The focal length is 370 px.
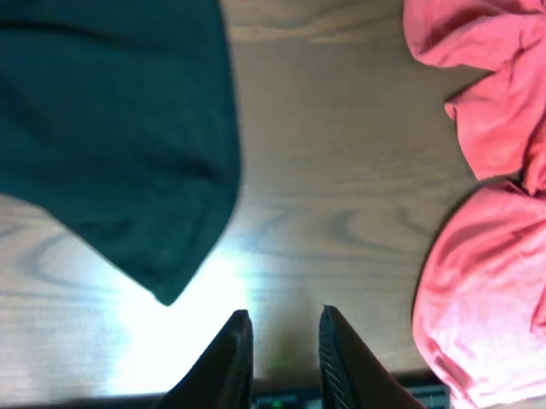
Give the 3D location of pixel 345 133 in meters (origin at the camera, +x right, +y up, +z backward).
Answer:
(0.078, 0.077, -0.395)

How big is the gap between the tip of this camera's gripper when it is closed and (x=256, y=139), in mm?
314

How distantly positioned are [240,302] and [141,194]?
158mm

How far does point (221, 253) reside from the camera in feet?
1.32

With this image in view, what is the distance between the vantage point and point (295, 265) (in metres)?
0.41

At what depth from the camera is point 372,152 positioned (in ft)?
1.31

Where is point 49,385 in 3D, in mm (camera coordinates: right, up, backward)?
(-246, -200, -411)

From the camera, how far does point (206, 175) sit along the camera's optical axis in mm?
391

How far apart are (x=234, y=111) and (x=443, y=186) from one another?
0.24 m

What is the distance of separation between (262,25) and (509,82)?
265 millimetres

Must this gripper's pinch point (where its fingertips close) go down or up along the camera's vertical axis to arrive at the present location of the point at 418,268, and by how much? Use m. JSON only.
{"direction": "down", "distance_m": 0.039}

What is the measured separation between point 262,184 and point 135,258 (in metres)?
0.15

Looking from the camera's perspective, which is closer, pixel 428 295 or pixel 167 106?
pixel 167 106

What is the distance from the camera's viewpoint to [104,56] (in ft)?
1.22

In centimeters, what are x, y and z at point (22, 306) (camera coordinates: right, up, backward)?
(-26.8, -10.9, -39.9)

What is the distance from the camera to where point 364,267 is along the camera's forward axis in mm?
414

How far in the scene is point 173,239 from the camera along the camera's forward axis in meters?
0.39

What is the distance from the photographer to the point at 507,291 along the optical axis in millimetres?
425

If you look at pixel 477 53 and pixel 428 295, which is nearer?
pixel 477 53

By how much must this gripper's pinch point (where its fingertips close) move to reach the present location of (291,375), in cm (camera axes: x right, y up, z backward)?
(1.9, -16.3, -32.9)

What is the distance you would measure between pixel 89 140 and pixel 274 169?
19.2 centimetres

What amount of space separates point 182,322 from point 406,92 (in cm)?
35.1

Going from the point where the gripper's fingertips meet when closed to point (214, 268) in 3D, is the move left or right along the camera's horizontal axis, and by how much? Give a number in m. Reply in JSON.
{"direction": "left", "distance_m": 0.066}

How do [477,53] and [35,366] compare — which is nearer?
[477,53]

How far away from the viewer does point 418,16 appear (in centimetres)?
37.4
